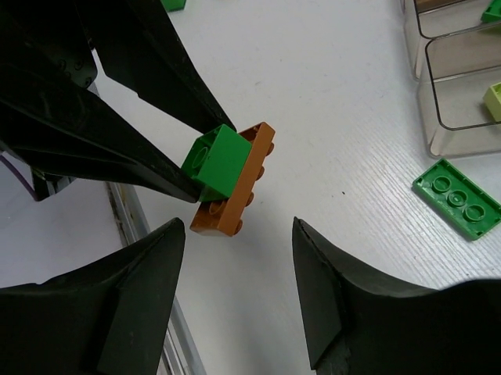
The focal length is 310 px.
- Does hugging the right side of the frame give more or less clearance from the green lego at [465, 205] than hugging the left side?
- Less.
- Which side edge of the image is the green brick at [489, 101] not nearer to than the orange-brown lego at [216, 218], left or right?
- Left.
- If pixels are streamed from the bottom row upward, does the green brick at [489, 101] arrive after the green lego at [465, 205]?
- Yes.
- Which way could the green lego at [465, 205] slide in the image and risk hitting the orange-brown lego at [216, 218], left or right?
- Left.
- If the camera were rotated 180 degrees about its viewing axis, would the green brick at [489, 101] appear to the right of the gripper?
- No.
